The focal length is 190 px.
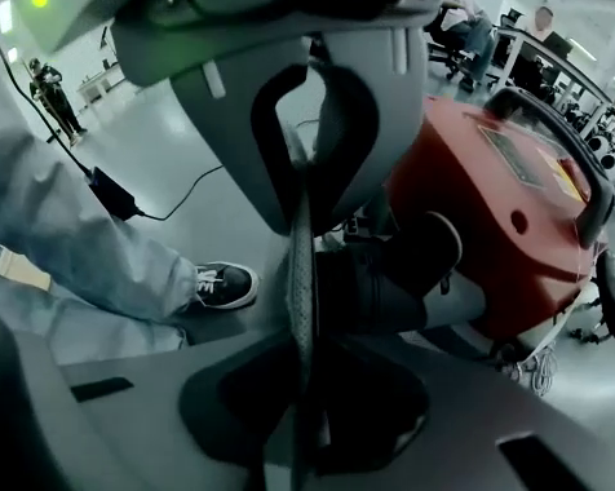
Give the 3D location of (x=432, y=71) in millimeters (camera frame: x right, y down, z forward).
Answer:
(1188, -1612, 1232)

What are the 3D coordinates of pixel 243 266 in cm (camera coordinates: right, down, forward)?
(-16.7, 5.7, 49.9)

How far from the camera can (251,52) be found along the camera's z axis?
58mm

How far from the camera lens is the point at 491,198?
79mm

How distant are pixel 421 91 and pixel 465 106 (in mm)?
111

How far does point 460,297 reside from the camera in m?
0.109

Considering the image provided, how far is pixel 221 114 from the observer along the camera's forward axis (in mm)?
77

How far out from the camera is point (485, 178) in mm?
84

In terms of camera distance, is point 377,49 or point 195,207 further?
point 195,207

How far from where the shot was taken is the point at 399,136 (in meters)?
0.091

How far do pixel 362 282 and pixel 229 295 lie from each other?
0.412 metres

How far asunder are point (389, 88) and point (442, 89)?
1809 millimetres

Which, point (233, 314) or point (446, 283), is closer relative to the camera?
point (446, 283)

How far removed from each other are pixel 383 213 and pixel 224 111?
15.2 cm

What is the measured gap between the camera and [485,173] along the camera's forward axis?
0.086 metres

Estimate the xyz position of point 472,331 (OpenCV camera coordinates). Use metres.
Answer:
(0.134, 0.074, 0.127)

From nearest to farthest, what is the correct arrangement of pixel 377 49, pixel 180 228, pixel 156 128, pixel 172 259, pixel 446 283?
pixel 377 49
pixel 446 283
pixel 172 259
pixel 180 228
pixel 156 128

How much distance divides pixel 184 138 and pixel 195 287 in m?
0.780

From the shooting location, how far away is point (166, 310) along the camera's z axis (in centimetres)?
36.4

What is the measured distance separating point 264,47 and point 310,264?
0.330ft

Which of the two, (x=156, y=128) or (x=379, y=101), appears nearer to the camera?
(x=379, y=101)

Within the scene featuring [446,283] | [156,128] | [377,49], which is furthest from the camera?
[156,128]

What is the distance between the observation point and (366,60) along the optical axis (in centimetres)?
6.3
